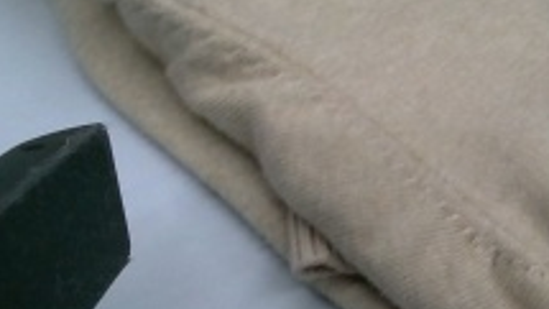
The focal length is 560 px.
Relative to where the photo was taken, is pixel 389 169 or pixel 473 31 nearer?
pixel 389 169

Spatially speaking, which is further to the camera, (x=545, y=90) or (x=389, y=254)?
(x=545, y=90)

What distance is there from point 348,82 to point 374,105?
10 millimetres

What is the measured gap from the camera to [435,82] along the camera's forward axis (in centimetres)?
16.6

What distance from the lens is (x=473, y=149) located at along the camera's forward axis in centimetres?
15.2

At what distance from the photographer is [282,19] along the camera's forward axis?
0.558 ft

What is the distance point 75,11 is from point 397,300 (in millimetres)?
136

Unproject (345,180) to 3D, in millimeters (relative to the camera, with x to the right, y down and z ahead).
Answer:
(18, 6, 135)

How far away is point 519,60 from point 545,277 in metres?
0.089

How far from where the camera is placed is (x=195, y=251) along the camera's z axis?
5.94 inches

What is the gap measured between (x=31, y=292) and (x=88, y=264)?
0.036 ft

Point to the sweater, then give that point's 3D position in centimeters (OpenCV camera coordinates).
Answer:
(496,128), at (6.7, -0.8, 16.0)

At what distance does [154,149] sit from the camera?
0.563 ft

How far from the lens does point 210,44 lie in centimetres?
15.4

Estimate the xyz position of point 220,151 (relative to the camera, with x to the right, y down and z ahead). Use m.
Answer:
(-0.014, -0.001, 0.163)

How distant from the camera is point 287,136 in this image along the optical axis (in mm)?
141

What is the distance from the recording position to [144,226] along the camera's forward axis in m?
0.156

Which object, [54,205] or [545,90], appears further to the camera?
[545,90]
